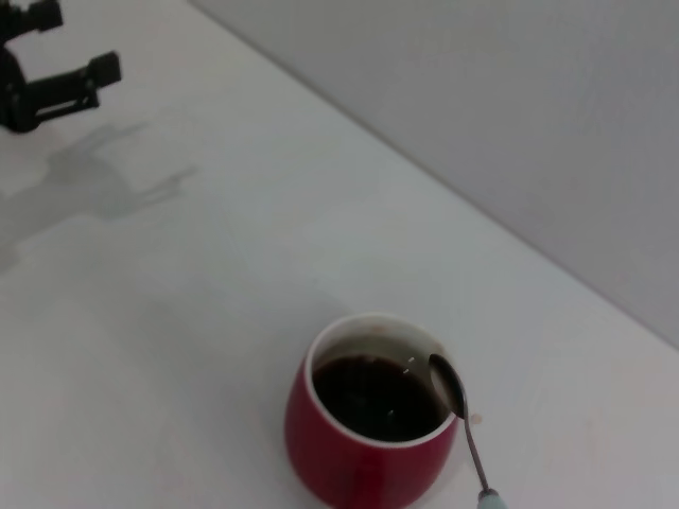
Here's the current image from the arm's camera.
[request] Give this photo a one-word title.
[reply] Stirring
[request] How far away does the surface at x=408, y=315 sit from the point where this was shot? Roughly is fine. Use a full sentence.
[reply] Looking through the camera, the surface at x=408, y=315 is about 0.45 m away.
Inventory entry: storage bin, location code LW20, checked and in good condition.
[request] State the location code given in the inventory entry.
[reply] LW20
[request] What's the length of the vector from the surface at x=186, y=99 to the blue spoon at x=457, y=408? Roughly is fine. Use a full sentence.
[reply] The distance from the surface at x=186, y=99 to the blue spoon at x=457, y=408 is 0.39 m.
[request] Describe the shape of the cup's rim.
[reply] The rim is round.
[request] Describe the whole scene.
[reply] A dark red cup with a pale interior holds a dark liquid, and a metal spoon with a light blue-green handle is at its rim. The cup is on a plain whitish surface beside a pale grey wall. A black mechanical part juts in at the upper left and casts a shadow.
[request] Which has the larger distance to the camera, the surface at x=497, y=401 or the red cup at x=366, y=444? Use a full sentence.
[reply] Comparing the surface at x=497, y=401 with the red cup at x=366, y=444, the object at greater depth is the surface at x=497, y=401.
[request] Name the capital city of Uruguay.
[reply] Montevideo
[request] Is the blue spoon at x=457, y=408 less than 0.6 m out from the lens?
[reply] yes
